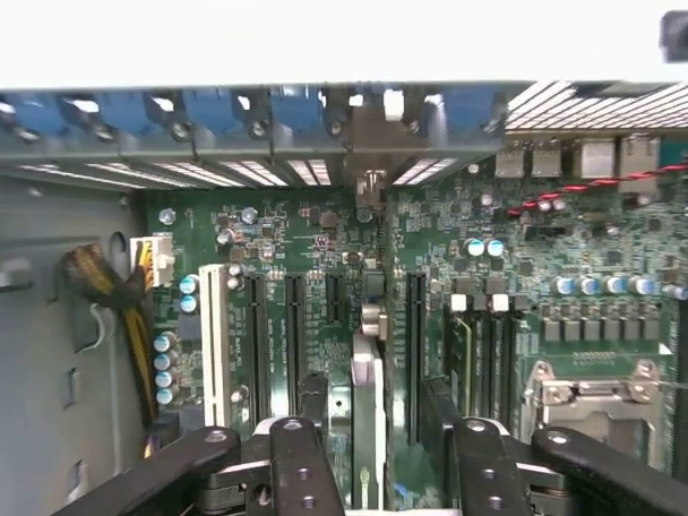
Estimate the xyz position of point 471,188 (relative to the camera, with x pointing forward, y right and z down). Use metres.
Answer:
(0.225, 0.064, -0.035)

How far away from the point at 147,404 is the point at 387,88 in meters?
0.198

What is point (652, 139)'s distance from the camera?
0.644ft

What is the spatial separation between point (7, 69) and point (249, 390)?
0.185 metres

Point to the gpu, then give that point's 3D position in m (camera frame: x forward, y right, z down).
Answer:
[367,403], at (0.155, 0.008, 0.051)

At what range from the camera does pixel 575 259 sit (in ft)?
0.748

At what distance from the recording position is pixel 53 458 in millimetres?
163

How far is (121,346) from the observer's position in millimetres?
211

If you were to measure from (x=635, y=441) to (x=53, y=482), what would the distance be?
0.892 ft

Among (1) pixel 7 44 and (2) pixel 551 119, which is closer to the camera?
(1) pixel 7 44

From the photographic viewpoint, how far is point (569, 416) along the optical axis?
0.751ft

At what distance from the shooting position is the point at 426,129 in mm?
118

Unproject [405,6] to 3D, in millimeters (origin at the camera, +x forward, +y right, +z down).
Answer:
(75, 10, -43)

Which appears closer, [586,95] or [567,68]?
[567,68]

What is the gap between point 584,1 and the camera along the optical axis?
2.96 inches

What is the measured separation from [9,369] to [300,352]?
123 millimetres

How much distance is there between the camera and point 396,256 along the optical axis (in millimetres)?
228

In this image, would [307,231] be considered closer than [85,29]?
No
